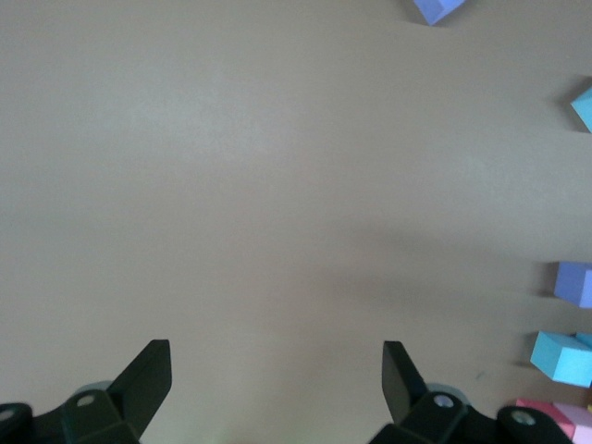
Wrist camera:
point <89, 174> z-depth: 0.603 m
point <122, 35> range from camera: 0.568 m
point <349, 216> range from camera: 0.603 m
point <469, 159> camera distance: 0.584 m
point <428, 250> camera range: 0.608 m
